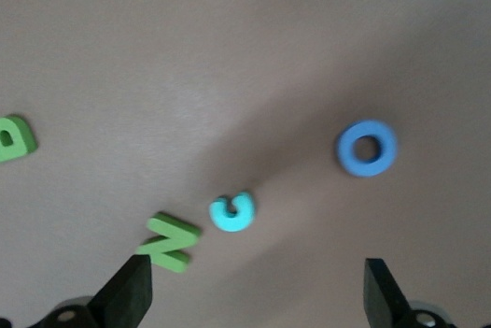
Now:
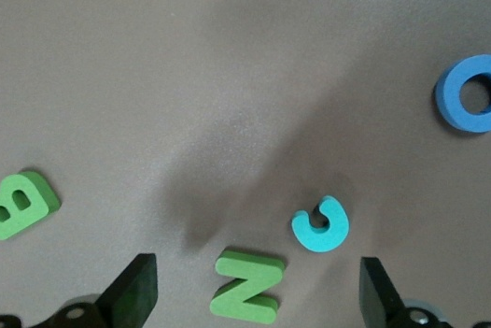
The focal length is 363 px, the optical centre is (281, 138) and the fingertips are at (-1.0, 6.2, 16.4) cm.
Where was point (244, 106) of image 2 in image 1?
[196, 111]
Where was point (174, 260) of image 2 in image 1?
[117, 211]
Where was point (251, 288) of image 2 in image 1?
[170, 244]
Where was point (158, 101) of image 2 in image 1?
[131, 90]
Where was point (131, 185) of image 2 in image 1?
[95, 147]
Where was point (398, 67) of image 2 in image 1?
[316, 113]
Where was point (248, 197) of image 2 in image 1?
[184, 179]
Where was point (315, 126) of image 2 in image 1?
[246, 139]
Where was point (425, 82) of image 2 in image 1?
[333, 129]
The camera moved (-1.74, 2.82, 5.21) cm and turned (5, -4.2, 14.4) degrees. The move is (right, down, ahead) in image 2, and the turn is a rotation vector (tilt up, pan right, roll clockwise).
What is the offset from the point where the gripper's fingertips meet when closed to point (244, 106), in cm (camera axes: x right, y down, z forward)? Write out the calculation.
In image 1: (196, 111)
Lens distortion: small
Corrected for the turn = (196, 111) rotated by (-5, 4.2, -14.4) degrees = (223, 161)
Disparity in y = 161 - 106 = 55 px
Pixels from centre = 161 - 138 = 23 px
Depth = (focal length * move down - pixels from centre * move ahead) / disparity = (363 * 2.82 - 23 * 5.21) / 55 = (1023.66 - 119.83) / 55 = 903.83 / 55 = 16.4 cm
Right of the camera = (x - centre x) * depth / focal length = (244 - 281) * 16.4 / 363 = -1.7 cm
Down from the camera = (y - centre y) * depth / focal length = (106 - 138) * 16.4 / 363 = -1.4 cm
Offset = (right, down, depth) - fingertips = (-1.7, -1.4, 16.4) - (-1.0, 6.2, 16.4) = (-0.7, -7.6, 0.0) cm
Would closing now pinch that exact spot? no
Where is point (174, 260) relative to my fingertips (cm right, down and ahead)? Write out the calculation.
In image 1: (117, 211)
Lens distortion: small
Corrected for the turn = (117, 211) rotated by (-5, 4.2, -14.4) degrees = (171, 277)
Disparity in y = 277 - 260 = 17 px
Pixels from centre = 277 - 138 = 139 px
Depth = (focal length * move down - pixels from centre * move ahead) / disparity = (363 * 2.82 - 139 * 5.21) / 17 = (1023.66 - 724.19) / 17 = 299.47 / 17 = 17.6 cm
Right of the camera = (x - centre x) * depth / focal length = (174 - 281) * 17.6 / 363 = -5.2 cm
Down from the camera = (y - centre y) * depth / focal length = (260 - 138) * 17.6 / 363 = 5.9 cm
Offset = (right, down, depth) - fingertips = (-5.2, 5.9, 17.6) - (-1.0, 6.2, 16.4) = (-4.2, -0.3, 1.2) cm
Would closing now pinch that exact spot? maybe
